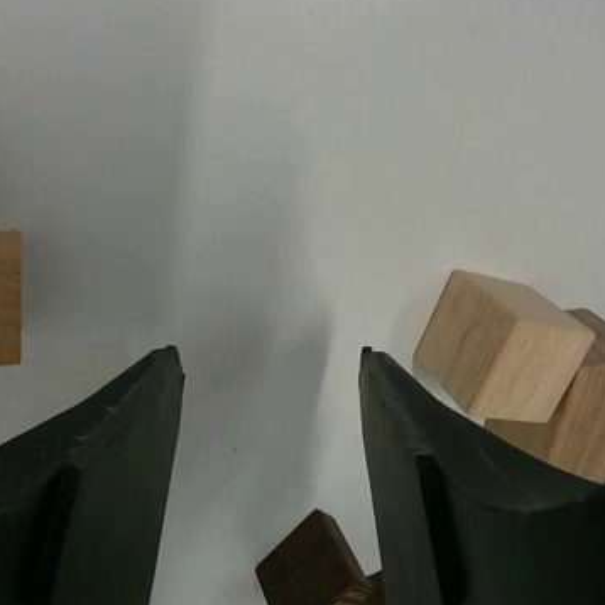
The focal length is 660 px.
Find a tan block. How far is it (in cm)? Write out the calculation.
Location: (499, 345)
Endpoints: (433, 314), (567, 386)
Size in the image = sqrt((567 - 433)**2 + (386 - 314)**2) = 152 px
Physical size ~ 4.0 cm
Distance from the camera = focal length * physical size / size in the image = 660 * 4.0 / 152 = 17.4 cm
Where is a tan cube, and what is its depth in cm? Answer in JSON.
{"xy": [585, 436], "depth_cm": 19.2}
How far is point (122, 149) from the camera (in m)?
0.139
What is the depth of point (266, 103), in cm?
14.6
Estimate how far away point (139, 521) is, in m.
0.113
